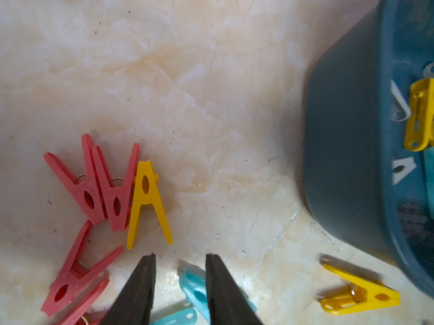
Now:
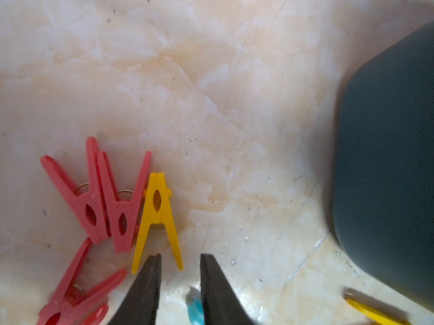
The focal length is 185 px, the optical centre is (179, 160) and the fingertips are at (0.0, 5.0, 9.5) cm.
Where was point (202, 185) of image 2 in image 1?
[186, 170]
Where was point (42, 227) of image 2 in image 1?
[48, 214]
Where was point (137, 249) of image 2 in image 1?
[131, 228]
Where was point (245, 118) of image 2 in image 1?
[221, 108]
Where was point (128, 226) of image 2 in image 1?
[122, 208]
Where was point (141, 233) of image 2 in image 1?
[133, 214]
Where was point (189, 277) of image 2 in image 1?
[179, 252]
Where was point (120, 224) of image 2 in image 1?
[115, 206]
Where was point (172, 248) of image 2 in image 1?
[161, 227]
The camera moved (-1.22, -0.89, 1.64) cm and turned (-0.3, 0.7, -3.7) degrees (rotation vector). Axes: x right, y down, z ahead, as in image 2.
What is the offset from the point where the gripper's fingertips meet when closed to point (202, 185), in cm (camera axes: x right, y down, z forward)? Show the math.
In image 1: (186, 170)
Lens distortion: small
Without the rotation = (186, 170) rotated by (0.3, -0.7, 3.7) degrees = (183, 169)
Disparity in x = 183 - 202 = -19 px
Pixels from centre = 183 - 179 = 4 px
Depth = (focal length × move right - pixels from centre × move ahead) / disparity = (185 × (-1.22) - 4 × 1.64) / (-19) = (-225.7 - 6.56) / (-19) = -232.26 / (-19) = 12.2 cm
Right of the camera ≈ 1.5 cm
Down from the camera ≈ 1.5 cm
From the fingertips = (right, down, depth) - fingertips = (1.5, 1.5, 12.2) - (0.0, 5.0, 9.5) = (1.5, -3.5, 2.7) cm
Between the fingers? no
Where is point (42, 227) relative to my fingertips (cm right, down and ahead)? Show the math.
In image 1: (48, 214)
Lens distortion: small
Without the rotation = (48, 214) rotated by (0.3, -0.7, 3.7) degrees = (42, 205)
Disparity in y = 205 - 227 = -22 px
Pixels from centre = 205 - 160 = 45 px
Depth = (focal length × move down - pixels from centre × move ahead) / disparity = (185 × (-0.89) - 45 × 1.64) / (-22) = (-164.65 - 73.8) / (-22) = -238.45 / (-22) = 10.8 cm
Right of the camera ≈ -8.0 cm
Down from the camera ≈ 3.7 cm
From the fingertips = (right, down, depth) - fingertips = (-8.0, 3.7, 10.8) - (0.0, 5.0, 9.5) = (-8.0, -1.3, 1.3) cm
Between the fingers? no
